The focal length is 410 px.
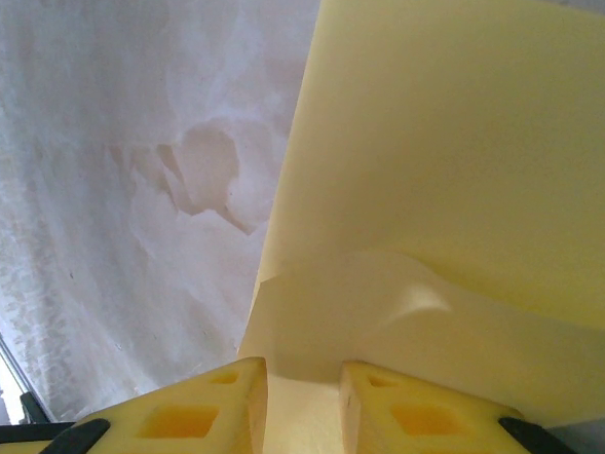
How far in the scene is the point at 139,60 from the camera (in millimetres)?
122

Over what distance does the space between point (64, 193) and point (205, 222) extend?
124 millimetres

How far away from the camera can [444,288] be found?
68 millimetres

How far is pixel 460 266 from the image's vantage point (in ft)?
0.216

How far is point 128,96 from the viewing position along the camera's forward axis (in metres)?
0.132

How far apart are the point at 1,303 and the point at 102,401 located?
0.269 m

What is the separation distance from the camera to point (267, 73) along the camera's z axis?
3.43 inches

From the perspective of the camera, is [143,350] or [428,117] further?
[143,350]

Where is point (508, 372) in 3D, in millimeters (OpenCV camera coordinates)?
(34, 24, 65)

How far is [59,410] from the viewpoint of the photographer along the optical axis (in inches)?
14.14

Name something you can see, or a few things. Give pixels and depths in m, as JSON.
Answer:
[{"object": "paper", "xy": [465, 159], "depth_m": 0.062}]

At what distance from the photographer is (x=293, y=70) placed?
82 millimetres

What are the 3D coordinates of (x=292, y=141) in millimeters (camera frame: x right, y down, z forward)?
(-2, -18, 87)

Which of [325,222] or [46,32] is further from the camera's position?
[46,32]

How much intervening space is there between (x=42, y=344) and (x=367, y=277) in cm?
35.4

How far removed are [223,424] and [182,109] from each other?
84 mm

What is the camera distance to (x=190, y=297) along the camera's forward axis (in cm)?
13.7

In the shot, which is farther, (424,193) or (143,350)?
(143,350)
